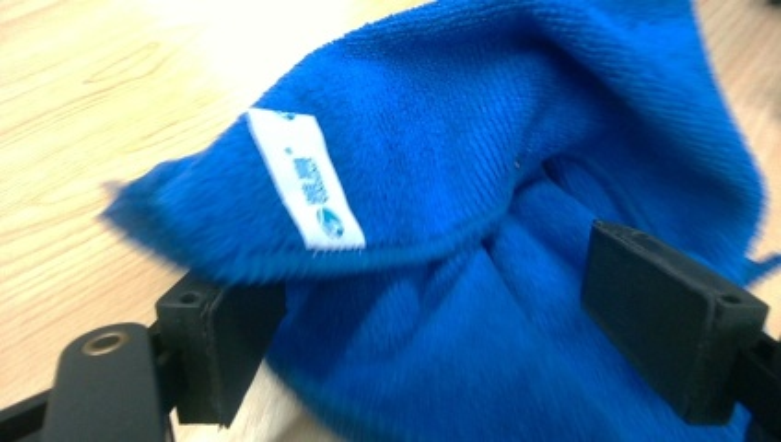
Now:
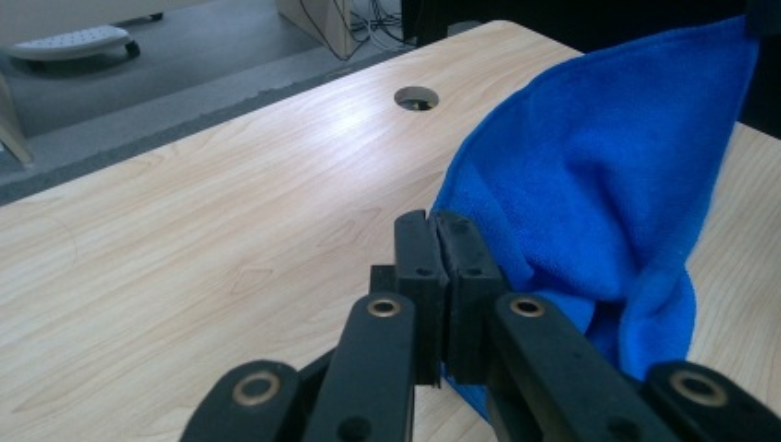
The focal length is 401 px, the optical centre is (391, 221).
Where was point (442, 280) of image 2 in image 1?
on the gripper
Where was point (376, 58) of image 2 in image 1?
out of view
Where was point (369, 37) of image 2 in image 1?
out of view
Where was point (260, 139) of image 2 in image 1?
out of view
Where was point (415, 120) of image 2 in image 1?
out of view
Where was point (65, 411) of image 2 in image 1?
out of view
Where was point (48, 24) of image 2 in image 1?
out of view
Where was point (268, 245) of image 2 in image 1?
out of view
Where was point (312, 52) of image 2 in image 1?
out of view
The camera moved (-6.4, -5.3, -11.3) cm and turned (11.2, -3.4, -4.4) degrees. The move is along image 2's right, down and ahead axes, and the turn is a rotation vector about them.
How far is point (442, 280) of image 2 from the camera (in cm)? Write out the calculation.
Same point in image 1: it moves with the camera, so can't triangulate
Estimated depth ~ 8.2 cm
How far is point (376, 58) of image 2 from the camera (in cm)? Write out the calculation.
Same point in image 1: out of view, so can't triangulate
Estimated depth ~ 167.3 cm
